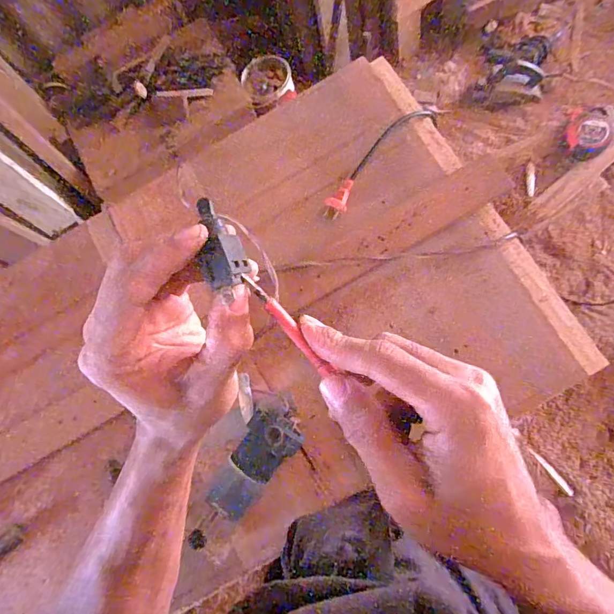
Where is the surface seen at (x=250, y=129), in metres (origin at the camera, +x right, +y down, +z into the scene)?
(-0.102, -0.321, 0.765)

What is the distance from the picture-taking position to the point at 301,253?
0.686 metres

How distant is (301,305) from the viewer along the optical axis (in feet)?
2.204

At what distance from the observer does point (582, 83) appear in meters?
1.785

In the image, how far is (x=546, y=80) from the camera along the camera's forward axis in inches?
66.94

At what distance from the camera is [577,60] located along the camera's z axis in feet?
5.923

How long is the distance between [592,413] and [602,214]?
719 millimetres

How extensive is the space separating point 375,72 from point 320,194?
0.248 m

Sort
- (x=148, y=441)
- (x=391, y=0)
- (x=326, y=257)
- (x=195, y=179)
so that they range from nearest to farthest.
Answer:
(x=148, y=441), (x=326, y=257), (x=195, y=179), (x=391, y=0)

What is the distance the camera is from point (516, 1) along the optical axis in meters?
1.667

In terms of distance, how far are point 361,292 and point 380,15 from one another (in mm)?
1423

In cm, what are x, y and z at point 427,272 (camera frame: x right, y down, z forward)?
(18.8, -5.3, 66.1)

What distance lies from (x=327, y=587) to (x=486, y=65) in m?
1.940

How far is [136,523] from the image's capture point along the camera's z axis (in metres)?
0.276

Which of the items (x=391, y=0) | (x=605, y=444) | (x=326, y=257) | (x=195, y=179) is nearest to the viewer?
(x=326, y=257)

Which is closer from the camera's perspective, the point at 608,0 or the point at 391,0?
the point at 391,0

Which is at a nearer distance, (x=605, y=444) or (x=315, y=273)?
(x=315, y=273)

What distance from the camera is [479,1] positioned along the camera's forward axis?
1.670 m

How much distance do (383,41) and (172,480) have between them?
184.3 cm

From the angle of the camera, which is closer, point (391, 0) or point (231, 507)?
point (231, 507)

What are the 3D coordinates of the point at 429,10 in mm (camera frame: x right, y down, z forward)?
(501, -1206, 1723)

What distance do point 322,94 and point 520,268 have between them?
17.94 inches

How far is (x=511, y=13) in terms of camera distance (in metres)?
1.693
